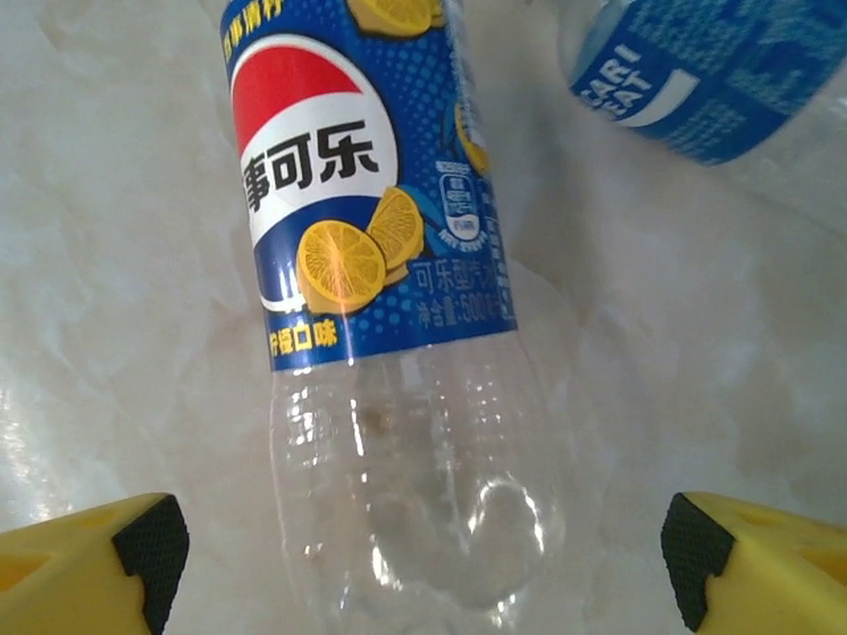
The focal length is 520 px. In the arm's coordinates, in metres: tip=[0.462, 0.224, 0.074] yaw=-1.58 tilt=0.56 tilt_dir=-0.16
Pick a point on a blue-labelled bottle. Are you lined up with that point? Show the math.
Blue-labelled bottle: at (416, 470)
Where the gripper would land: (407, 463)
Offset right in the image ≈ 0.003 m
Offset up in the image ≈ -0.002 m
Image right, in the arm's axes = (cos(yaw), sin(yaw)) = (cos(-1.58), sin(-1.58)) = (-0.009, -1.000)
Image up, in the arm's axes = (-sin(yaw), cos(yaw)) = (1.000, -0.009)
Move = offset right · image right + offset up · image up = 0.003 · (-0.009, -1.000) + (-0.002) · (1.000, -0.009) = (-0.002, -0.003) m
Goal = tip + move = (0.462, 0.224) + (-0.002, -0.003) = (0.460, 0.221) m
Length of the move = √((-0.002)² + (-0.003)²) = 0.004 m
Lined up (within 0.02 m)? 0.004 < 0.02, so yes
